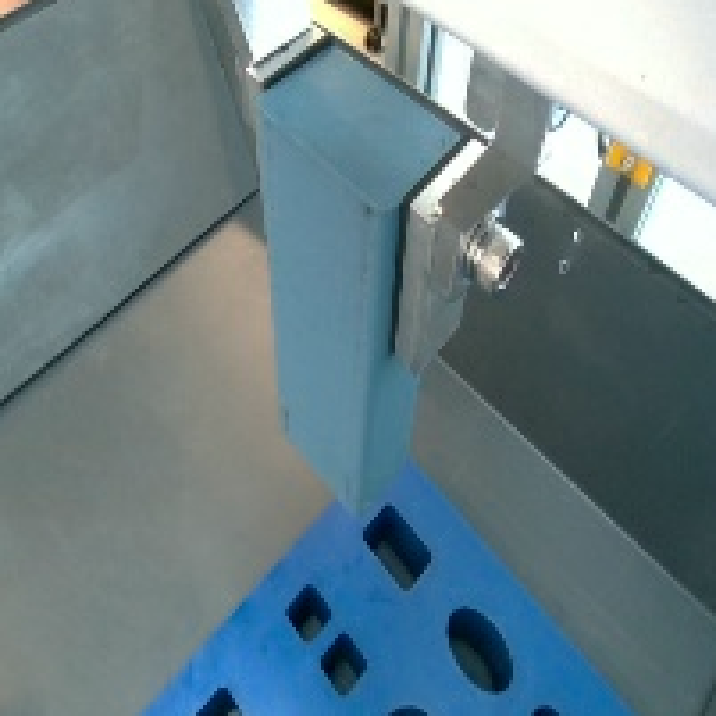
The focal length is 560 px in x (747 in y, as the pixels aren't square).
Which of the surface at (90, 571) and the surface at (304, 80) is at the greater distance from the camera?
Answer:
The surface at (90, 571) is deeper.
the surface at (692, 546) further than 67 cm from cam
(yes/no)
Answer:
no
How far is the surface at (90, 571) located from the surface at (564, 603)?
Answer:
Around 35.6 cm.
How far is the surface at (361, 311) from where the picture was taken?
Answer:
It's about 12.5 cm away.
quick q: the surface at (386, 183) under 5 cm from the cam? (yes/no)
Answer:
no
Check whether the distance from the camera to the surface at (528, 710) is below 14 cm. (yes/no)
Answer:
no
